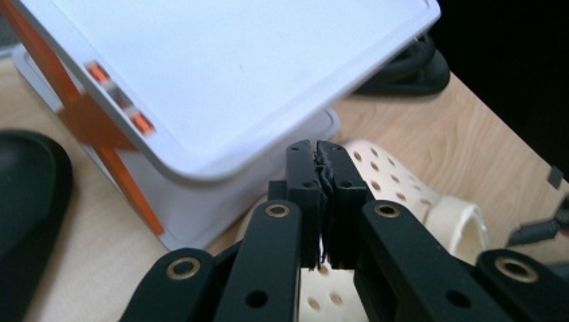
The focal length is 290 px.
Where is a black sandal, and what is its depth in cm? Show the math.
Position in the image: (26, 201)
Edge pixels: (36, 133), (36, 289)
Apparent size = 289 − 133 = 156 px
Physical size ≈ 11.7 cm
Depth = focal length × physical size / apparent size = 290 × 11.7 / 156 = 21.8 cm
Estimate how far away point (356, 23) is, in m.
0.181
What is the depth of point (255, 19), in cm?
15.3
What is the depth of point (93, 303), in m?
0.213
